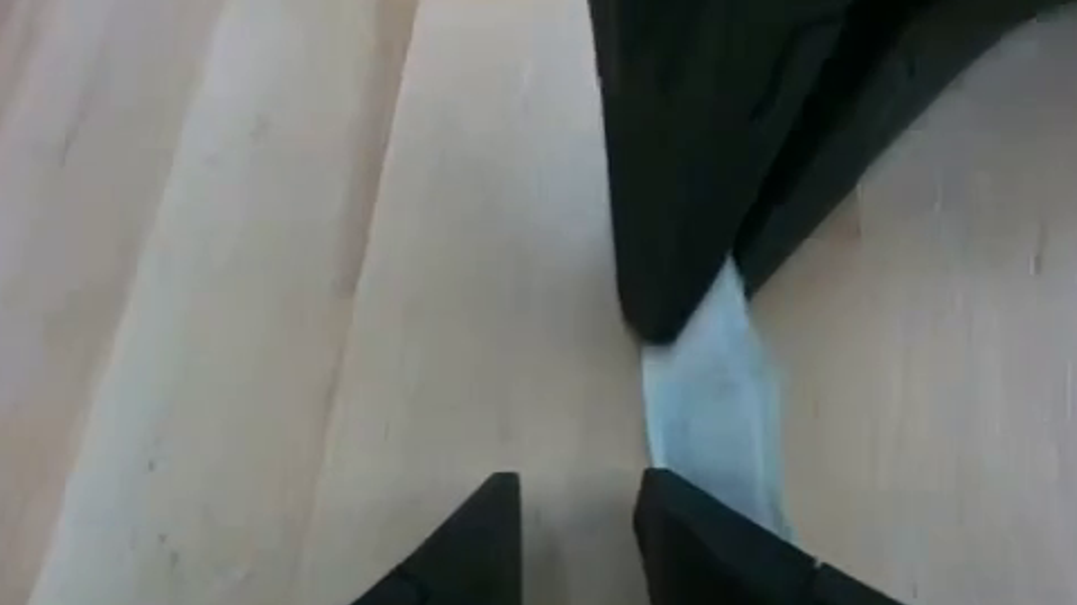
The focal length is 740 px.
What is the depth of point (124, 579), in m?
0.111
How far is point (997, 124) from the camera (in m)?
0.119
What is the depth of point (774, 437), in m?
0.106
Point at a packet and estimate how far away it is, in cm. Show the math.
Position in the image: (716, 414)
Opposite edges: (643, 414), (779, 399)
Apparent span = √((779 - 643)² + (414 - 399)²) = 137 px
Actual span ≈ 2.0 cm
Depth = focal length · actual span / apparent span = 740 · 2.0 / 137 = 10.8 cm
